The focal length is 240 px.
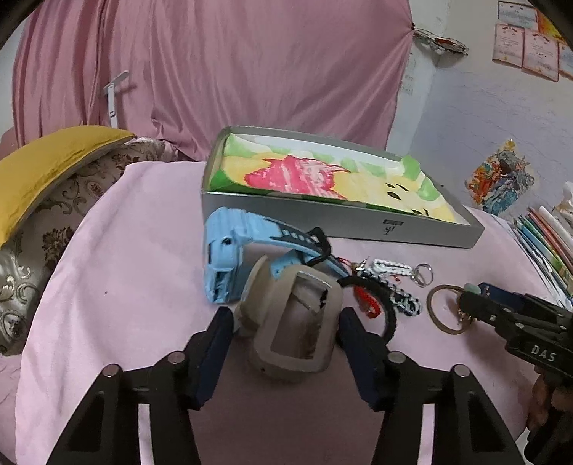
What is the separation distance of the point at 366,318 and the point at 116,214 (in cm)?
23.4

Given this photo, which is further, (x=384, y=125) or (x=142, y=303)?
(x=384, y=125)

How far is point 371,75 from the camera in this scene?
0.98 metres

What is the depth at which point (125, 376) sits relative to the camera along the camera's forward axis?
0.06 m

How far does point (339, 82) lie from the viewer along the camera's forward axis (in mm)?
1008

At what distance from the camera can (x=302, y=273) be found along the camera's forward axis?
130 millimetres

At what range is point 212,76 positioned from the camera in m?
0.94

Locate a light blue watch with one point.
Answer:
(229, 254)

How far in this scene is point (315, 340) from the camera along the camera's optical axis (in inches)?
4.05

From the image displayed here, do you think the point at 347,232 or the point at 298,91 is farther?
the point at 298,91

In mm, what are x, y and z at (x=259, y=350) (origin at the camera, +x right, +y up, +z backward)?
(-12, -51, -91)

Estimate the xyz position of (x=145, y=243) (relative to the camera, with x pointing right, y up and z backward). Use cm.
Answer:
(-11.3, -0.7, -16.3)

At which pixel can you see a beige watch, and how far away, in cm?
(294,323), 12.1 cm

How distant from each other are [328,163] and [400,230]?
19.2 centimetres

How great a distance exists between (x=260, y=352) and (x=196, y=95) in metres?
1.25

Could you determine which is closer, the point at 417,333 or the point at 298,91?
the point at 417,333

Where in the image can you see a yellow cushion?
(42, 178)

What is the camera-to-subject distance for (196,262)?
0.521 ft

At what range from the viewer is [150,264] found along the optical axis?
0.15m

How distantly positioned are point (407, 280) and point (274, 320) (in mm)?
139
